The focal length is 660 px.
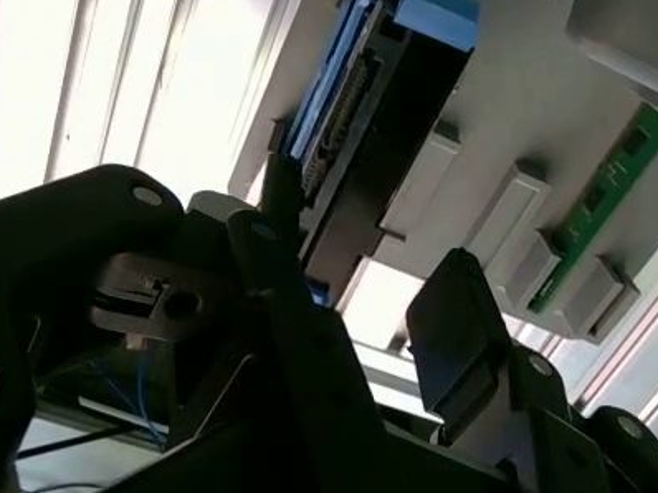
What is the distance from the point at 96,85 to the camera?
304mm

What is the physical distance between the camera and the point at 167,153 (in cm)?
31.8

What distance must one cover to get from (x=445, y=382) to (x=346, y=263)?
0.047m

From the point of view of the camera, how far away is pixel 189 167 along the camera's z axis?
12.67 inches

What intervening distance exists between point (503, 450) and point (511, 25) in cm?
22.4

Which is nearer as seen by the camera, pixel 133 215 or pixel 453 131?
pixel 133 215

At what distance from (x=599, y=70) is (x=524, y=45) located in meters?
0.035

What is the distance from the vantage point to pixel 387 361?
0.373 meters

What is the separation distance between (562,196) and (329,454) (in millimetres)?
272

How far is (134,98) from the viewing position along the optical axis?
1.004 feet

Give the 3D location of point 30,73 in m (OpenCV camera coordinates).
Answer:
(-0.137, -0.079, 0.302)

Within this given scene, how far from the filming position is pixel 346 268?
0.167 meters

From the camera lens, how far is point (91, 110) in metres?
0.309

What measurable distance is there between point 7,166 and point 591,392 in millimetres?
342

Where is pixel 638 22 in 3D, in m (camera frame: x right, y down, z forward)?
(0.068, -0.049, 0.146)

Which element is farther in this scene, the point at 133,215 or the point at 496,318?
the point at 496,318

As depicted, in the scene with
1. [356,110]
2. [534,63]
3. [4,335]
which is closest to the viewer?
[4,335]

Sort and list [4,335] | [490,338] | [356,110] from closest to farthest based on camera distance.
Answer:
1. [4,335]
2. [490,338]
3. [356,110]

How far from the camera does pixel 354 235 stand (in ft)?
0.532

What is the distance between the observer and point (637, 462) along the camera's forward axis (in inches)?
4.28

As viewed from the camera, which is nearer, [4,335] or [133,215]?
[4,335]

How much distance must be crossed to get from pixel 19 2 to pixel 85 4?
29 millimetres

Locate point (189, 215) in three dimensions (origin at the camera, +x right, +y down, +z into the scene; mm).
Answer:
(-24, -5, 114)
